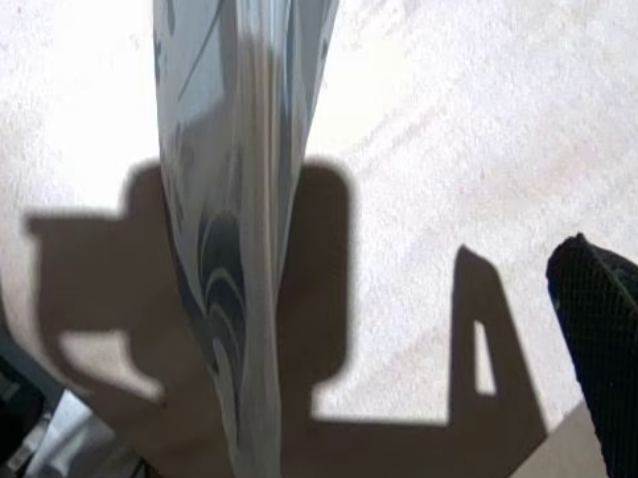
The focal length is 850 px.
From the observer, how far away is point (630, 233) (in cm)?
18.5

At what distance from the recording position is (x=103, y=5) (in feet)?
0.54

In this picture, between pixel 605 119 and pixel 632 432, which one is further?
pixel 605 119

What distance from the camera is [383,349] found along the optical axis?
0.18 metres

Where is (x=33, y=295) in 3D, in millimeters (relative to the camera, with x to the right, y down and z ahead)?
(-59, 11, 168)

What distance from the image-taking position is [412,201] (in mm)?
177

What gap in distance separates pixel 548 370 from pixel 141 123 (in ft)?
0.32

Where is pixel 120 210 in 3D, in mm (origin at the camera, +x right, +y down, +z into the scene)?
(-40, -6, 168)

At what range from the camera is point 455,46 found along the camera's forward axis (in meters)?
0.18

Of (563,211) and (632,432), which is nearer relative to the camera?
(632,432)

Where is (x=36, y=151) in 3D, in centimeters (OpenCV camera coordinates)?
(-5.7, -1.8, 16.5)

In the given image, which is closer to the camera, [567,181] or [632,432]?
[632,432]

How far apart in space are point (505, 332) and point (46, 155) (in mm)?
100

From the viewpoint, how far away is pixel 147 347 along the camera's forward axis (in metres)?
0.17

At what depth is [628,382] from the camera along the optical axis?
10.1 cm

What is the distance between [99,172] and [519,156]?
84 millimetres

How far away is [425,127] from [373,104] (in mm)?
12

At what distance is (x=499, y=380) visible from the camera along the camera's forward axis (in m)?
0.18

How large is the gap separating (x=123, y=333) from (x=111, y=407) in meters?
0.02

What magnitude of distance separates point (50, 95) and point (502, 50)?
0.297 ft

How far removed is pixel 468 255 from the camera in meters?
0.18
